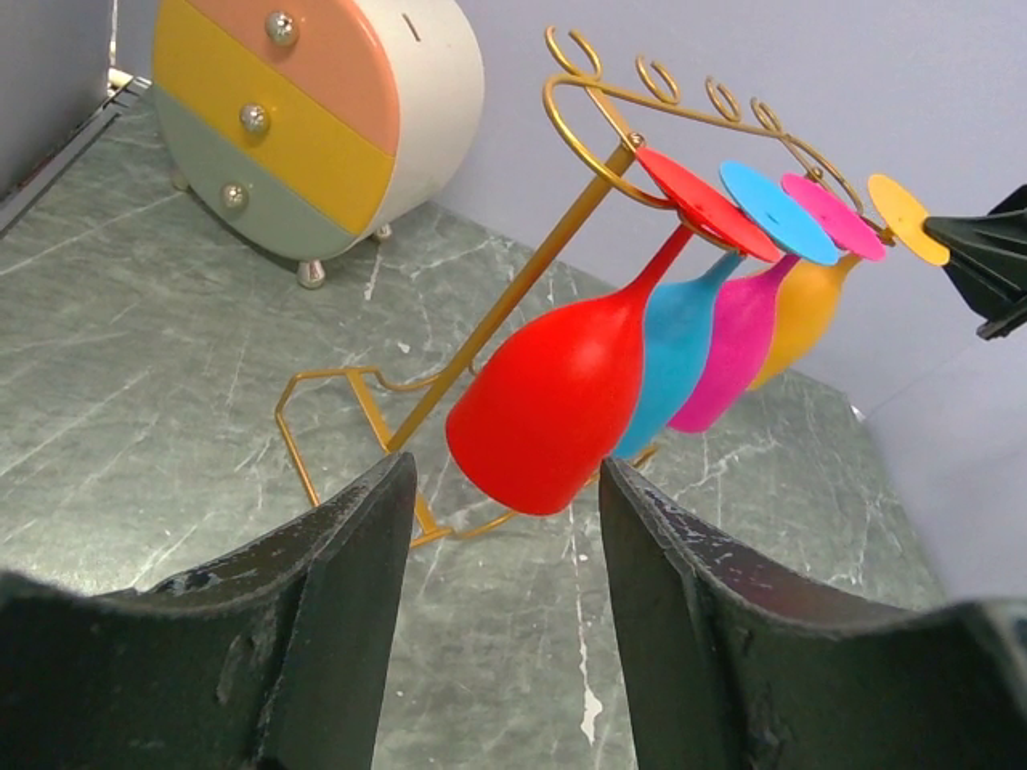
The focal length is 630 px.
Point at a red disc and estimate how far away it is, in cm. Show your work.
Pixel: (700, 204)
Opposite edges: (637, 154), (773, 262)
Span in pixels = sqrt((773 - 637)**2 + (262 - 154)**2) = 174 px
Actual span ~ 7.0 cm
Distance = focal length * actual span / span in pixels = 630 * 7.0 / 174 = 25.3 cm
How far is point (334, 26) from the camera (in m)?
0.441
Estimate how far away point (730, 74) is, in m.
0.689
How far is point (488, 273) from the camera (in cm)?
76.4
